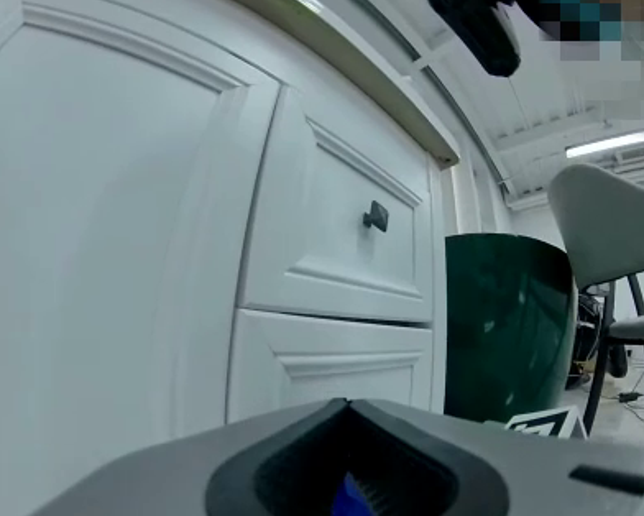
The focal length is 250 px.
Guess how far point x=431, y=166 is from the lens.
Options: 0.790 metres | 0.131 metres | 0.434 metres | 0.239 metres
0.434 metres
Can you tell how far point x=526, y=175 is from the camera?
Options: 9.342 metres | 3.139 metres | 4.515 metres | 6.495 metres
3.139 metres
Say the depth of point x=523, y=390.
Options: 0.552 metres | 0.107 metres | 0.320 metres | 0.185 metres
0.552 metres
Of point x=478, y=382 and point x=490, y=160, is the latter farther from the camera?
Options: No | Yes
Yes
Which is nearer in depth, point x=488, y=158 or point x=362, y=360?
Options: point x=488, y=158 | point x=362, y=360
point x=362, y=360
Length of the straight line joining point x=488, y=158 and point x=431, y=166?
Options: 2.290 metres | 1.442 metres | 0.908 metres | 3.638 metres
3.638 metres
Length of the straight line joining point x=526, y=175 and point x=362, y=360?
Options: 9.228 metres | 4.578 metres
4.578 metres
